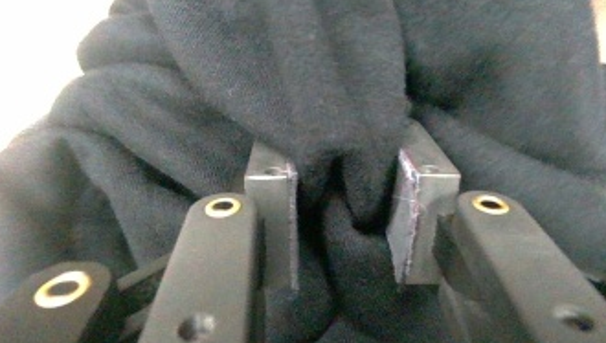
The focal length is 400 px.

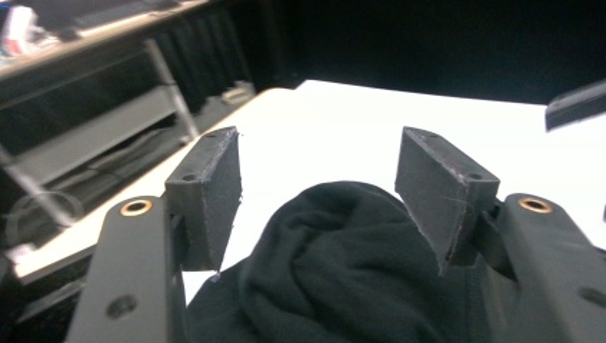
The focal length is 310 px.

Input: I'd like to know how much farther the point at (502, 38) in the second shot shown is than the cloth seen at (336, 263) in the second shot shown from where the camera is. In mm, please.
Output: Around 453 mm
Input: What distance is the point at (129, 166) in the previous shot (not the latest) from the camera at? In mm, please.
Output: Around 114 mm
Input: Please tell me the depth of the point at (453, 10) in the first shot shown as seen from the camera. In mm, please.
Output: Around 108 mm
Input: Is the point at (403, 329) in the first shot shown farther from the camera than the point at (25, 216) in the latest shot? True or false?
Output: False
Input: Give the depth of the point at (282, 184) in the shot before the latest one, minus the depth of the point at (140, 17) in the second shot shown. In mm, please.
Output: -1037 mm
